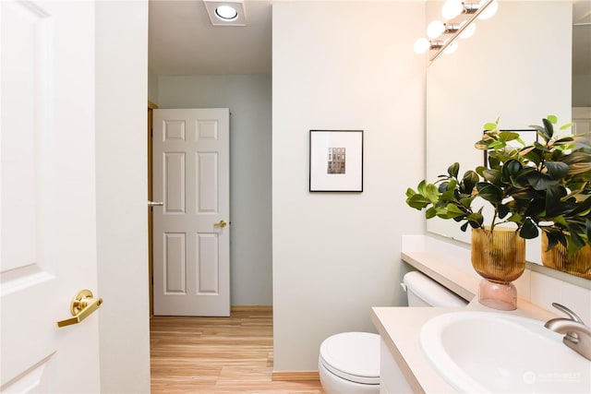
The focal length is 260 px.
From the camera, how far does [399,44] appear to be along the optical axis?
1740 millimetres

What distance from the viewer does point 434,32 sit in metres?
1.46

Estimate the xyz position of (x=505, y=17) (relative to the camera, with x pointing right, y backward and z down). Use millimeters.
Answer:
(920, -1127, -788)

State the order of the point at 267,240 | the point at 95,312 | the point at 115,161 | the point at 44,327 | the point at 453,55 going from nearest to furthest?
the point at 44,327 < the point at 95,312 < the point at 115,161 < the point at 453,55 < the point at 267,240

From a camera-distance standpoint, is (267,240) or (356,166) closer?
(356,166)

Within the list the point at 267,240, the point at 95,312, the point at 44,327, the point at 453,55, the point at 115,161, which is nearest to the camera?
the point at 44,327

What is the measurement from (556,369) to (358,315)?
3.90ft

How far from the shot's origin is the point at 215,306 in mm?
2697

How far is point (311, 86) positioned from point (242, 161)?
137 centimetres

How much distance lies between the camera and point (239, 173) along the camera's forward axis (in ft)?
9.36

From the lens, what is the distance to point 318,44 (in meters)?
1.72

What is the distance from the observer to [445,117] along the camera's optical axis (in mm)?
1534

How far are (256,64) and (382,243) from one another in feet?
6.90

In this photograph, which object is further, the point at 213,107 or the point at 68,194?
the point at 213,107

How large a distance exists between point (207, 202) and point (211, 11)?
66.1 inches

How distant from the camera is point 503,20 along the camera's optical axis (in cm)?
113

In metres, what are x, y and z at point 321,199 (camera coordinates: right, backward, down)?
(0.18, -1.74, 0.02)

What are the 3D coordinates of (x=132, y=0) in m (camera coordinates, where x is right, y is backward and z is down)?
(-0.64, -1.01, -0.77)

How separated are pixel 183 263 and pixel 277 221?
5.12 feet

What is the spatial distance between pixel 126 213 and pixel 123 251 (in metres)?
0.14

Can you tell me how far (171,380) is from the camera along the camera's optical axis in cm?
177

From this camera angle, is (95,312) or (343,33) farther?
(343,33)

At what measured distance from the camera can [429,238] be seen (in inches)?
66.9
